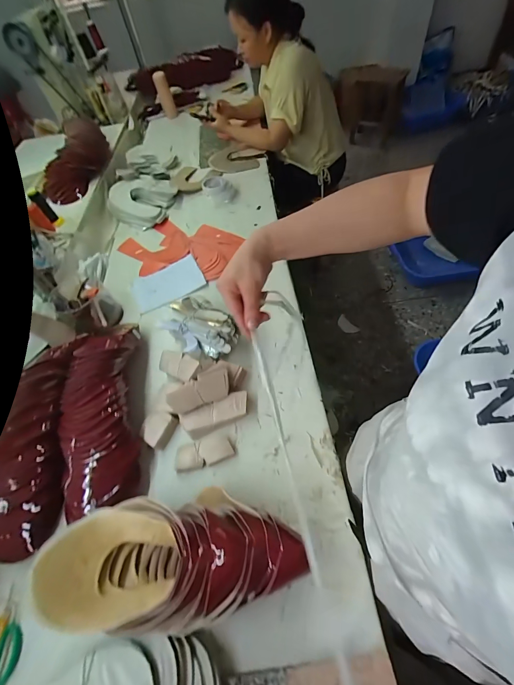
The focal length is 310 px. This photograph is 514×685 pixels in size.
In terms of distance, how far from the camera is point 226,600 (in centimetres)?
42.7

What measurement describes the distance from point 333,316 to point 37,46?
1868 mm

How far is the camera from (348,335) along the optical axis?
1.598m

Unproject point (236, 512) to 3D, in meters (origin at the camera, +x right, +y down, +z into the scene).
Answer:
(-0.034, 0.278, 0.501)

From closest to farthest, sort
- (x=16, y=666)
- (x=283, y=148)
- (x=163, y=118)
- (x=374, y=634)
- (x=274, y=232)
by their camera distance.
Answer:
1. (x=274, y=232)
2. (x=374, y=634)
3. (x=16, y=666)
4. (x=283, y=148)
5. (x=163, y=118)

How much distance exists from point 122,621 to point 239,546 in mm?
172

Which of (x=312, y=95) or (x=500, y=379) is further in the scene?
(x=312, y=95)

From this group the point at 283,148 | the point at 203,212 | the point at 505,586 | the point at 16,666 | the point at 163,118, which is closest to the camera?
the point at 505,586

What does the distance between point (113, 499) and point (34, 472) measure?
0.548ft

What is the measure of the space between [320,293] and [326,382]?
0.596 metres

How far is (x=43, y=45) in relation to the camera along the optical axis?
1.394 m

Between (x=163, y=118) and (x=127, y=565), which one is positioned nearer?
(x=127, y=565)

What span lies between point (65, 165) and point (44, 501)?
1167 mm

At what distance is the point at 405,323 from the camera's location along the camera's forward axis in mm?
1622

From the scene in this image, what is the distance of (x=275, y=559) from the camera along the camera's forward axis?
439mm

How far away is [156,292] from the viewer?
940 mm

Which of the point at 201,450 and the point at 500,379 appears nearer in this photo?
the point at 500,379

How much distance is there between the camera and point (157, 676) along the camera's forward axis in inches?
17.02

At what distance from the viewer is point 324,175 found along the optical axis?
1.432 metres

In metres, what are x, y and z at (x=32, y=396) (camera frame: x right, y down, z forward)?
(-0.489, 0.117, 0.666)

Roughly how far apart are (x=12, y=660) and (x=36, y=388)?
18.52 inches

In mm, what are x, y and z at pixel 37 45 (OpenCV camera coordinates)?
(-986, -1337, 1374)

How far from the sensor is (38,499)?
584 mm
